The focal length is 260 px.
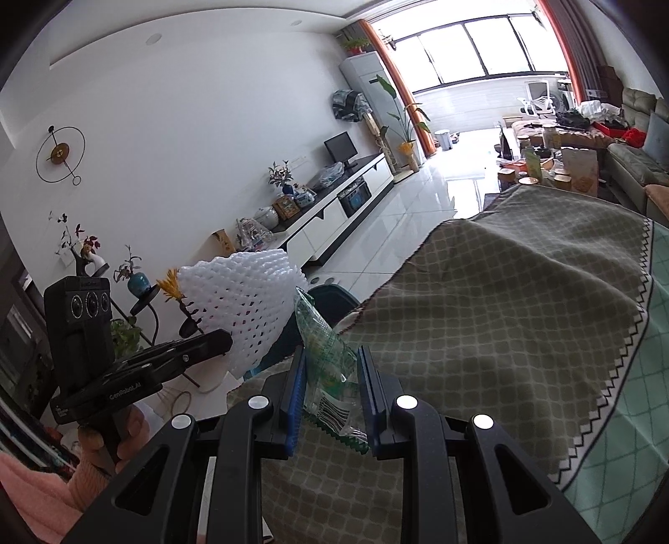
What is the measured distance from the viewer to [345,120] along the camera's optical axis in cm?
243.4

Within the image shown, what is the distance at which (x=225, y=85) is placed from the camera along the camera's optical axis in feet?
4.772

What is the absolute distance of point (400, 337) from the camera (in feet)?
0.611

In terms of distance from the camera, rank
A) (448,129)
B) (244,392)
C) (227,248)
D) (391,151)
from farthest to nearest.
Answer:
(448,129), (391,151), (227,248), (244,392)

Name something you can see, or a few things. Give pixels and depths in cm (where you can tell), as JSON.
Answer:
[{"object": "bin", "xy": [330, 299], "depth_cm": 40.6}, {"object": "crumpled clear-and-green plastic wrapper", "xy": [324, 356]}]

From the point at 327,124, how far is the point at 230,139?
1.135m

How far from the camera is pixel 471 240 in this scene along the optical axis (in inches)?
7.93

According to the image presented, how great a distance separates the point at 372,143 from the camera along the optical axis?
2.700 meters

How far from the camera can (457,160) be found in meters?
2.459

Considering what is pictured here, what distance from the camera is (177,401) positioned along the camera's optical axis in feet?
4.393

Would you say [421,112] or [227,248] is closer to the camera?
[227,248]

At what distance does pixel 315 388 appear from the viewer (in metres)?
0.111

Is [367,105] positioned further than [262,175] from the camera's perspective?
Yes

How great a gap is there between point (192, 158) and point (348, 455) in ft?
6.126

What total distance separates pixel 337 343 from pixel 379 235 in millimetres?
1844

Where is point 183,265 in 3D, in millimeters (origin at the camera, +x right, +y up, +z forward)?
(-936, 143, 1442)

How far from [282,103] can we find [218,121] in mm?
689

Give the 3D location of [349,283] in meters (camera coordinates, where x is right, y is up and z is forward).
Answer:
(0.116, 0.027, 1.553)
